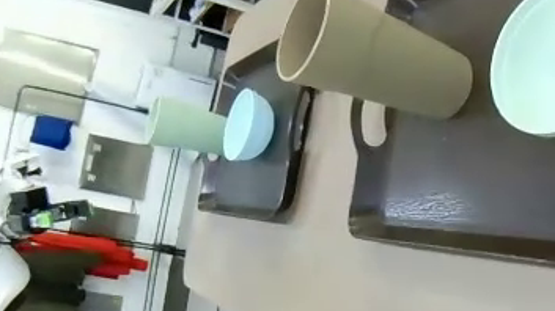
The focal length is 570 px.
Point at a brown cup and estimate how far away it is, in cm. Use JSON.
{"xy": [374, 54], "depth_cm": 43.4}
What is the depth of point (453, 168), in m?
0.506
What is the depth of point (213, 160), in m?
1.097
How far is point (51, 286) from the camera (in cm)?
402.2
